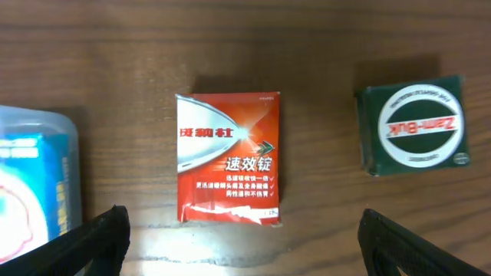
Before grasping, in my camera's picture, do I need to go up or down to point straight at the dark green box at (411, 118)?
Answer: Up
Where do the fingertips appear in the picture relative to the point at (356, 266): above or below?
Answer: Above
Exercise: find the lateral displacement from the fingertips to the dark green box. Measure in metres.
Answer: Right by 0.112 m
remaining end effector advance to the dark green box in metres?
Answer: 0.084 m
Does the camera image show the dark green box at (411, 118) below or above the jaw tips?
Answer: Above
